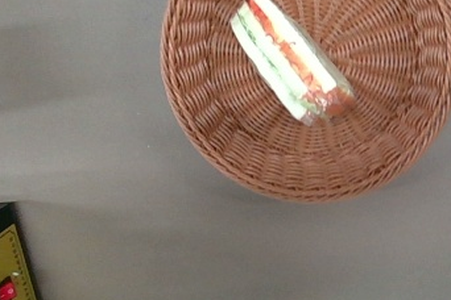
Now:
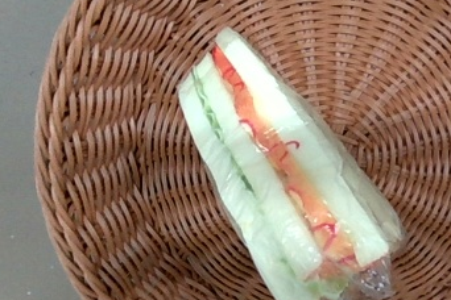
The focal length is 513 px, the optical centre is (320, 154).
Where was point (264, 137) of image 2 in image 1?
[278, 41]
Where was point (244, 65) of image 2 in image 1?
[265, 7]
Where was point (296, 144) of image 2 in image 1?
[293, 43]
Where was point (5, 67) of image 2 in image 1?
[131, 16]
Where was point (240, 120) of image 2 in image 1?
[266, 34]
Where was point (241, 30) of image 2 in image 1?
out of view
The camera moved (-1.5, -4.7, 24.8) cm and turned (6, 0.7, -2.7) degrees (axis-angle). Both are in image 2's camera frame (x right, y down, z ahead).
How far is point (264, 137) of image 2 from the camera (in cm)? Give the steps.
Same point in image 1: (278, 41)
Lens distortion: small
With the camera's turn undone = (278, 41) rotated by (-6, -0.7, 2.7) degrees = (277, 94)
Parallax in y = 94 - 137 = -43 px
Pixels from centre = 94 - 154 = -60 px
Depth = (focal length * move down - pixels from centre * move ahead) / parallax = (513 * (-4.7) - (-60) * 24.8) / (-43) = (-2411.1 - (-1488)) / (-43) = -923.1 / (-43) = 21.5 cm
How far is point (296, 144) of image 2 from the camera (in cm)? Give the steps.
Same point in image 1: (293, 43)
Lens distortion: small
With the camera's turn undone = (293, 43) rotated by (-6, -0.7, 2.7) degrees = (291, 97)
Parallax in y = 97 - 144 = -47 px
Pixels from centre = 97 - 154 = -57 px
Depth = (focal length * move down - pixels from centre * move ahead) / parallax = (513 * (-4.7) - (-57) * 24.8) / (-47) = (-2411.1 - (-1413.6)) / (-47) = -997.5 / (-47) = 21.2 cm
